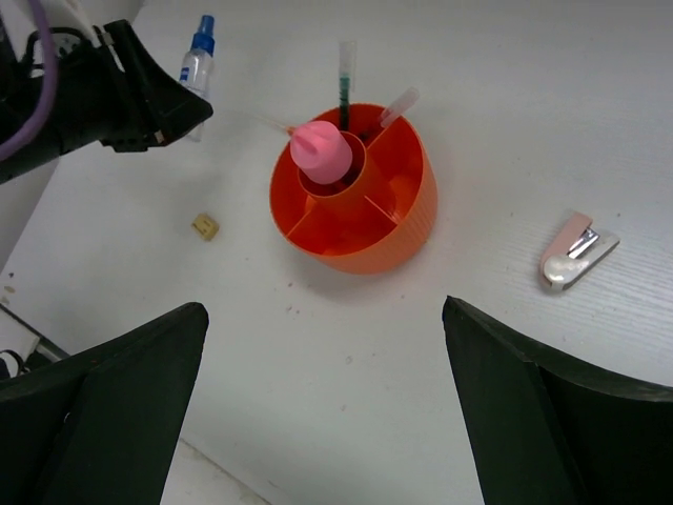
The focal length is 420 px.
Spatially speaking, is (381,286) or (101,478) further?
(381,286)

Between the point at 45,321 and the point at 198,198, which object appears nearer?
the point at 198,198

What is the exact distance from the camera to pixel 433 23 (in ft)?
1.603

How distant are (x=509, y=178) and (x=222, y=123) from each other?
388 millimetres

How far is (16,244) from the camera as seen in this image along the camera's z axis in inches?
28.20

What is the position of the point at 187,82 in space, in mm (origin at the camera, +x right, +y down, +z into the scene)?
(-150, -171, 409)

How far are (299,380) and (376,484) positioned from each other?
12.2cm

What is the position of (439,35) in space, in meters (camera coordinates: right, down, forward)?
(0.117, -0.257, 0.481)

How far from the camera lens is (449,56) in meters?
0.468

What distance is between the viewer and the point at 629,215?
1.164 feet

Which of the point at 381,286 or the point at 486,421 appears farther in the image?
the point at 381,286

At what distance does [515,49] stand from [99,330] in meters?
0.618

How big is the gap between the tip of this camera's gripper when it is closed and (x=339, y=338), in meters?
0.284

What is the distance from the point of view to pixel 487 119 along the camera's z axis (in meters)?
0.429

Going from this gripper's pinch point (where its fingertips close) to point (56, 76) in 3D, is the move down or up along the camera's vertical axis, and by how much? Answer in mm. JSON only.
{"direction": "up", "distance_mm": 142}

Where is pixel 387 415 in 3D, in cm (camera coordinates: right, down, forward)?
(4.6, 14.9, 38.6)

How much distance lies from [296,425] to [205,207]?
298mm

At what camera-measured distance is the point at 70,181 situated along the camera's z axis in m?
0.679

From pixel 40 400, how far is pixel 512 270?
0.375 metres

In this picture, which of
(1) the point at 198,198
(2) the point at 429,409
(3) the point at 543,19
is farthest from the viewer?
(1) the point at 198,198

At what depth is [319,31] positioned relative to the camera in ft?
1.823

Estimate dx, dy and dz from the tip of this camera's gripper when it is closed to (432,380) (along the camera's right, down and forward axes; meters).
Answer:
(0.091, 0.095, 0.230)

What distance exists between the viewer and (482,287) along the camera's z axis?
38.6 cm

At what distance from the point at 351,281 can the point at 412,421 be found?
148 mm

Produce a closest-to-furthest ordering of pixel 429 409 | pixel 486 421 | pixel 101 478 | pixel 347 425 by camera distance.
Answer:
pixel 101 478 < pixel 486 421 < pixel 429 409 < pixel 347 425

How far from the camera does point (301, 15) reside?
0.578 meters

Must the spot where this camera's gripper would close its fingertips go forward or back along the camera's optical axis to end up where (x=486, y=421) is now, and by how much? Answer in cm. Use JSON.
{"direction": "back", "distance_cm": 4.1}
